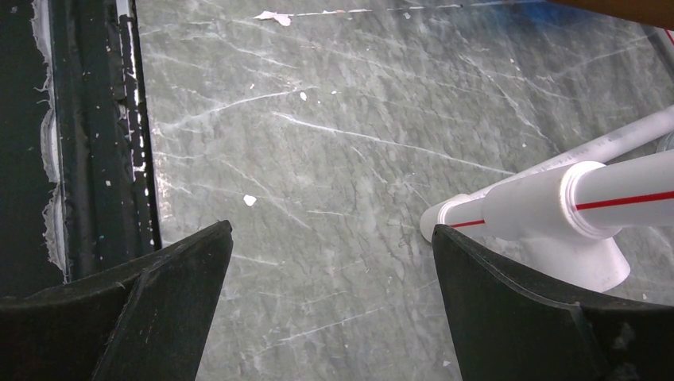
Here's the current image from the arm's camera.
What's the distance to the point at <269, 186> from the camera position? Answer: Around 0.296 m
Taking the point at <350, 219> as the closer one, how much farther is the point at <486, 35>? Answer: Around 0.063 m
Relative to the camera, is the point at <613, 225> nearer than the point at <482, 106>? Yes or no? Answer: Yes
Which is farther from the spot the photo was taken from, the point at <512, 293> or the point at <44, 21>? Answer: The point at <44, 21>
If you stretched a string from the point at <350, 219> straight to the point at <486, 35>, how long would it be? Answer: Around 0.248 m
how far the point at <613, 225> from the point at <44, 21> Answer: Around 0.415 m
